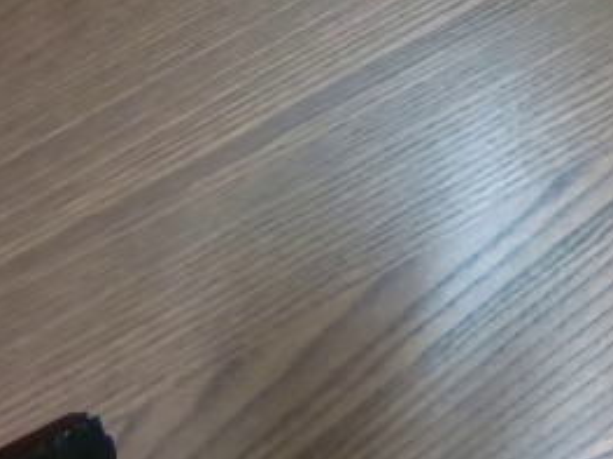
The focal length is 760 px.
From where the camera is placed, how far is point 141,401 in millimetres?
375

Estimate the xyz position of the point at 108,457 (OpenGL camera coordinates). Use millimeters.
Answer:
(-24, -29, -105)

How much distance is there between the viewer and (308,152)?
37.2 centimetres

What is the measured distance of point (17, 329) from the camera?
386mm

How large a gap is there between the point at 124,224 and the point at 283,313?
85mm

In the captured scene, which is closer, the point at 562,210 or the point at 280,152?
the point at 562,210

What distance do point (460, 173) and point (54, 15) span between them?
0.21 m

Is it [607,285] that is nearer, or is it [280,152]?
[607,285]

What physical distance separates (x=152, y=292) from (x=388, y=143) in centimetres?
12.9

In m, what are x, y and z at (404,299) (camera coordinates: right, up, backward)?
(0.047, -0.033, -0.360)

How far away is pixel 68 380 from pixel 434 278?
0.17 metres

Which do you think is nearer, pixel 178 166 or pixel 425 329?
pixel 425 329

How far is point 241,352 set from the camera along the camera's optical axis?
37.0 centimetres

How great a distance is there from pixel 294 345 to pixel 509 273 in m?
0.11

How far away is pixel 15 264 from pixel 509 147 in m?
0.24

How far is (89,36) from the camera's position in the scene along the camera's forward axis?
393 millimetres

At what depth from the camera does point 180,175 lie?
1.248 ft

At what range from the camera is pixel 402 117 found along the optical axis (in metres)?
0.37

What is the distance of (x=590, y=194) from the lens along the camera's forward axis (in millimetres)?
350

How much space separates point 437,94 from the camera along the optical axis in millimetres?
365

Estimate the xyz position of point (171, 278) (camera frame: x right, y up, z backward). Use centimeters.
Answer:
(-6.0, -2.2, -37.7)
